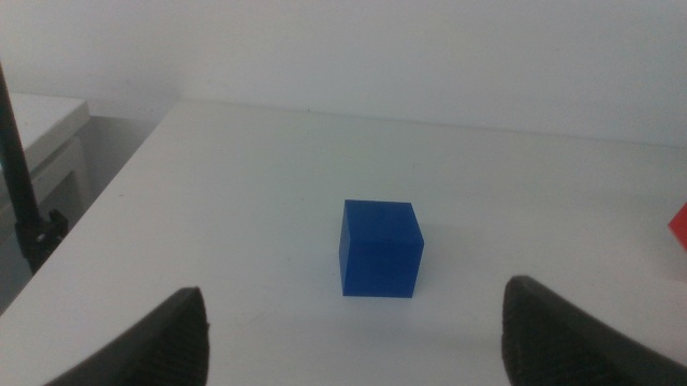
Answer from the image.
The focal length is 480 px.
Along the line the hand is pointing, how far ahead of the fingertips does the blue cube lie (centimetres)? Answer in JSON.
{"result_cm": 18}
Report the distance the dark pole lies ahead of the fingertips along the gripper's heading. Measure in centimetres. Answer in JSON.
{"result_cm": 31}
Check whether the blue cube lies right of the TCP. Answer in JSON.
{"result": true}
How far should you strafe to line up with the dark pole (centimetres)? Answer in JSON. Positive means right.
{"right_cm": -29}
